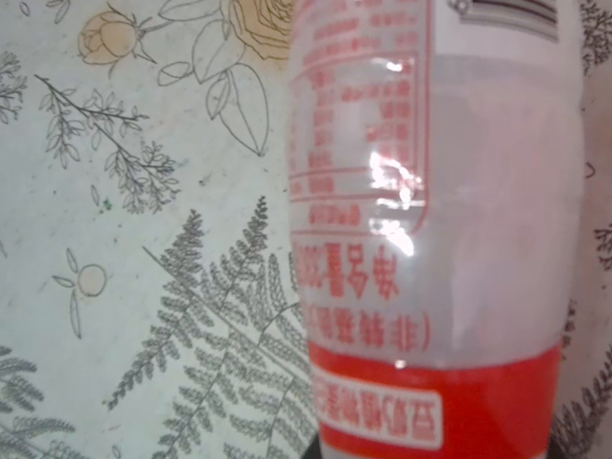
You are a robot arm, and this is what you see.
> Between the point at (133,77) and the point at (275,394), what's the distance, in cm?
9
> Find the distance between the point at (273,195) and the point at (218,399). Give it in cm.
5
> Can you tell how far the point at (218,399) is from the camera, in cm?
13
